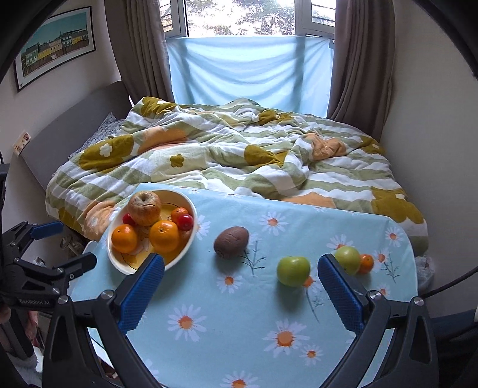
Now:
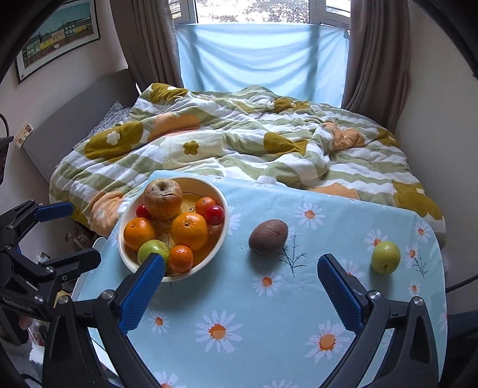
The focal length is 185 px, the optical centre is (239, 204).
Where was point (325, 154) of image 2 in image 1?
[304, 164]
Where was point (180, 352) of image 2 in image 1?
[155, 340]
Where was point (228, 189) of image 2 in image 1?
[201, 200]
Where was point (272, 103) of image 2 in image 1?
[256, 116]
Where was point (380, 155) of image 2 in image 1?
[361, 162]
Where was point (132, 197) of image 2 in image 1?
[121, 206]
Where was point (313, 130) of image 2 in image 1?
[293, 141]
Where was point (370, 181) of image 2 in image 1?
[348, 189]
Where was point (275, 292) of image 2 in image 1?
[236, 290]
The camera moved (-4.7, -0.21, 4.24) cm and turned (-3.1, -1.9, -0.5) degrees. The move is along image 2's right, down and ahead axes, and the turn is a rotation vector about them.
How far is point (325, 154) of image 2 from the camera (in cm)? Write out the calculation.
Same point in image 1: (304, 164)
Lens distortion: too large to triangulate
Depth by eye ≈ 65.5 cm
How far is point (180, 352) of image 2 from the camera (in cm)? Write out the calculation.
Same point in image 1: (155, 340)
Lens distortion: too large to triangulate
Depth by eye ≈ 18.1 cm
